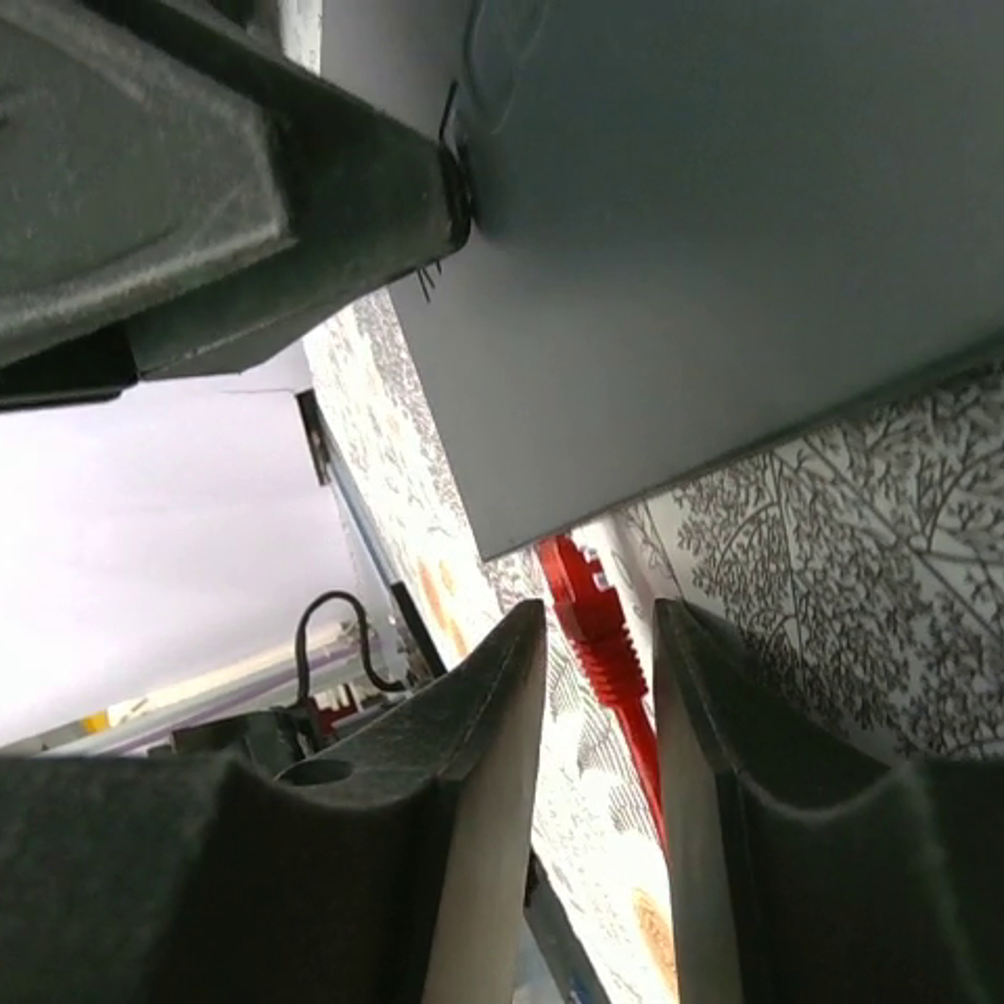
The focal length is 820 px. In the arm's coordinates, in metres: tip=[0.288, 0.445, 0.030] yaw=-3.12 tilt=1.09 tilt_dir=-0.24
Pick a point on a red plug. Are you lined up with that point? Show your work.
Red plug: pixel (590, 615)
Where the gripper would land, going straight down: (659, 594)
Gap right in the picture: about -0.005 m
Gap up in the picture: about -0.005 m
Picture right, in the arm's axes = (cos(yaw), sin(yaw)) = (cos(-3.12), sin(-3.12)) = (-1.000, -0.022)
Picture up, in the arm's axes = (-sin(yaw), cos(yaw)) = (0.022, -1.000)
Move = gap right * picture right + gap up * picture up = -0.005 * (-1.000, -0.022) + (-0.005) * (0.022, -1.000) = (0.005, 0.005) m
New position = tip + move = (0.288, 0.445) + (0.005, 0.005) = (0.293, 0.450) m
Distance to move = sqrt(0.005^2 + 0.005^2) = 0.007 m
Lined up (within 0.02 m)? 0.007 < 0.02, so yes
